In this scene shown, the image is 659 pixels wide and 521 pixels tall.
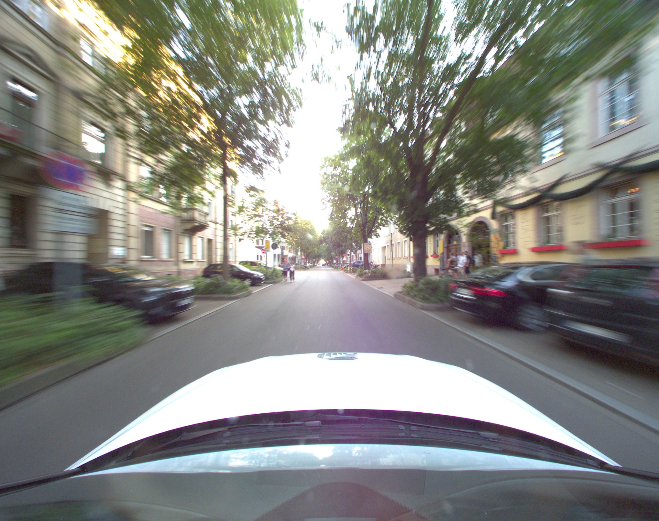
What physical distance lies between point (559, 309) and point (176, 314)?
7810mm

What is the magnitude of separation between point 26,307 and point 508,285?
30.4ft

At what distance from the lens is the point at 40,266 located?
584 centimetres

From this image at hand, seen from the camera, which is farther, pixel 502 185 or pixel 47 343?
pixel 502 185

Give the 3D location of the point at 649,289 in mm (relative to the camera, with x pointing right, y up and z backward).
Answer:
(3755, -358, -2937)

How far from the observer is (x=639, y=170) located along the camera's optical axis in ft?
24.0

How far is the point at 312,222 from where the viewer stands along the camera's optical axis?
49.5 metres

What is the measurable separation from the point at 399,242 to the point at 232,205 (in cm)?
2236

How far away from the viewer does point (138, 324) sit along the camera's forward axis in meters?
4.96

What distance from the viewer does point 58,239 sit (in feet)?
30.7

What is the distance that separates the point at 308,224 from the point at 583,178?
42738 mm

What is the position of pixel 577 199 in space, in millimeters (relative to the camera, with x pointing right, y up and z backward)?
(9256, 2248, -9389)

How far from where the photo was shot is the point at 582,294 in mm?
3557

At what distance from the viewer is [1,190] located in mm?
7687

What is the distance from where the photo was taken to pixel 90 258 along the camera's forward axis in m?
11.5

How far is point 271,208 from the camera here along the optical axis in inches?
740

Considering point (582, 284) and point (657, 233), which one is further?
point (657, 233)

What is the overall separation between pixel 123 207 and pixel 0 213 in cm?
481

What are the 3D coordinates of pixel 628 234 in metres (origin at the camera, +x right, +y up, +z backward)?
(9.82, 0.81, -8.23)

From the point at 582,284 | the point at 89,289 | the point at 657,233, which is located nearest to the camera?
the point at 582,284

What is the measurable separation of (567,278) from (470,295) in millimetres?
1950

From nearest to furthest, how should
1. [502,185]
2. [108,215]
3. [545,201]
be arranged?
[502,185], [545,201], [108,215]

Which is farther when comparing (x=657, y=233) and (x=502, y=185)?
(x=657, y=233)
